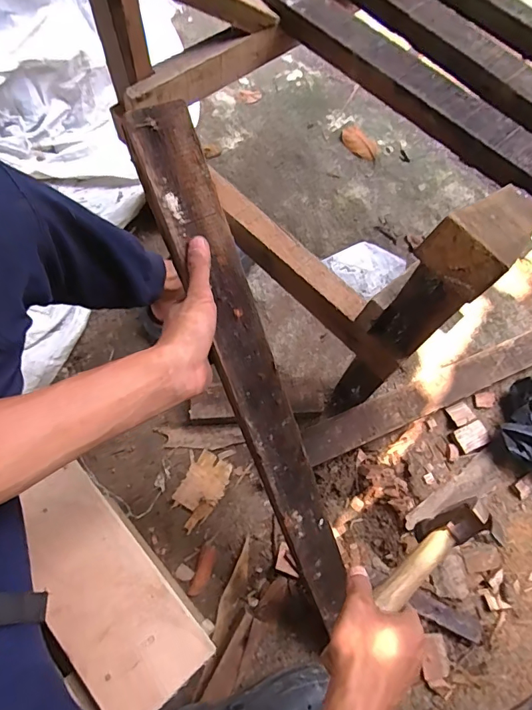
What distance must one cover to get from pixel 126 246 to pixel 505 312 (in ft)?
2.402

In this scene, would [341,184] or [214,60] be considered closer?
[214,60]

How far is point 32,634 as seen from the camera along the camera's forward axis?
0.387 metres

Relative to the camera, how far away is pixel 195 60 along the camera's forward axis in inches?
25.52

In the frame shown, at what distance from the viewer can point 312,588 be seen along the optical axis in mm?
592

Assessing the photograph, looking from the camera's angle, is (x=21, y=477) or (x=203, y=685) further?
(x=203, y=685)

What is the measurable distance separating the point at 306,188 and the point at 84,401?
774 mm

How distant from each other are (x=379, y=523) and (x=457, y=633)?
0.187 metres

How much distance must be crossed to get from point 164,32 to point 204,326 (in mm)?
1293

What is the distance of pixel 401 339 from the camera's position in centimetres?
53.7

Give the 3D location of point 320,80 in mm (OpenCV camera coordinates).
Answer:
(136, -681, 1102)

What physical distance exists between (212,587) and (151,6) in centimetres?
143.3

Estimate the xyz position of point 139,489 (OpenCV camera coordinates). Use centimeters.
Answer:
(-21.9, 23.1, 76.5)

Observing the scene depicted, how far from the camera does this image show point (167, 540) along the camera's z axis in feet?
2.375

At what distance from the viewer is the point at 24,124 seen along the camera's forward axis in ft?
2.992

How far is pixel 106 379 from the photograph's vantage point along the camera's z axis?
0.368m

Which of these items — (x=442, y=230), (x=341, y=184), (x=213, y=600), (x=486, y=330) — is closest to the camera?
(x=442, y=230)

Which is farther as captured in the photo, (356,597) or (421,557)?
(421,557)

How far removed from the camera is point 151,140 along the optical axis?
39.0cm

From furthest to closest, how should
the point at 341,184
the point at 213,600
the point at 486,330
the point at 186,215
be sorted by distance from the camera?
the point at 341,184
the point at 486,330
the point at 213,600
the point at 186,215

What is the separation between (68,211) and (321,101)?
2.862 feet

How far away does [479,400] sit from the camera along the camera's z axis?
81.2 centimetres

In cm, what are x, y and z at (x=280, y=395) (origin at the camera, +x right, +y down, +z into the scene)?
(1.6, 4.6, 50.4)
